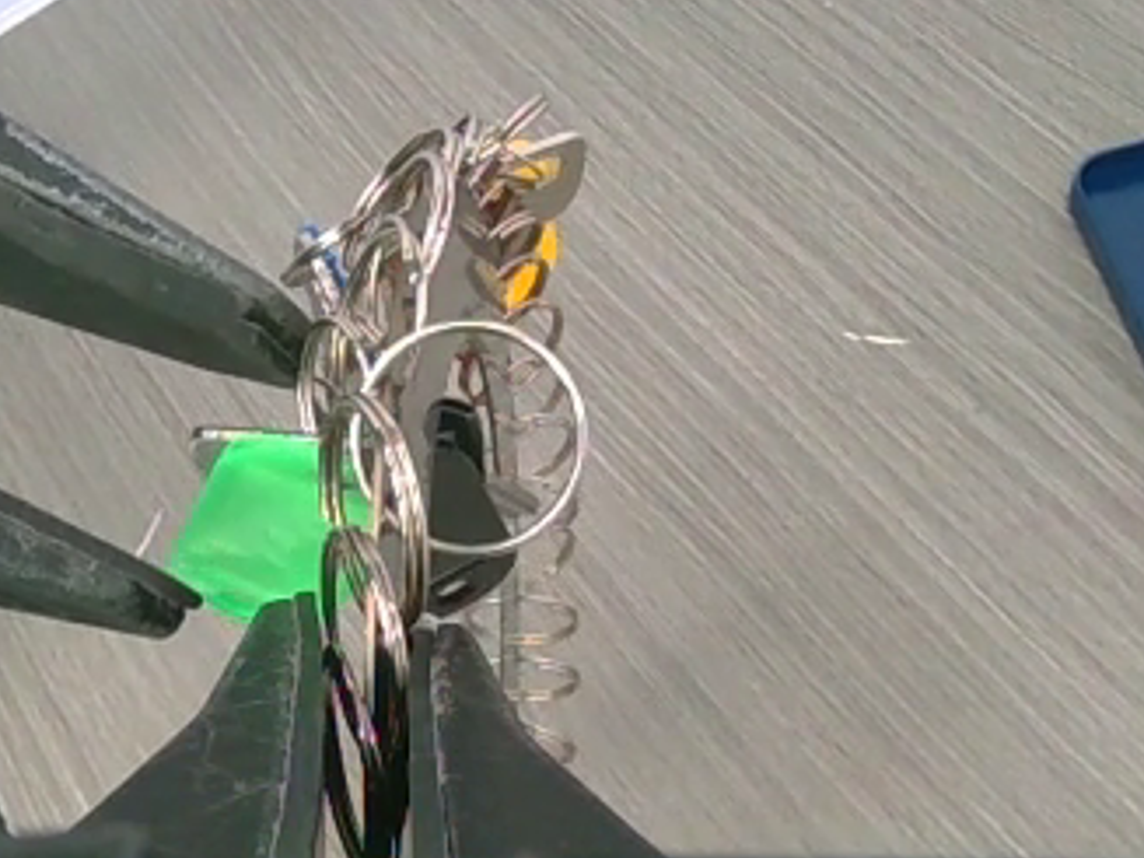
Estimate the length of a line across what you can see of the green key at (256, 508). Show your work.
Real size ≈ 2.0 cm
Edges: (235, 613), (272, 431)
Apparent size = √((272 - 235)² + (613 - 431)²) = 186 px
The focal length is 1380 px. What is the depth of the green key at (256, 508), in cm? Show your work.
Distance from the camera = focal length × real size / apparent size = 1380 × 2.0 / 186 = 14.8 cm
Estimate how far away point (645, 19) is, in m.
0.621
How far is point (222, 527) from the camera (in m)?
0.147
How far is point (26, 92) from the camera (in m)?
0.690
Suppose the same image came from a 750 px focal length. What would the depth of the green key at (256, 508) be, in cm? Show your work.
Distance from the camera = focal length × real size / apparent size = 750 × 2.0 / 186 = 8.1 cm
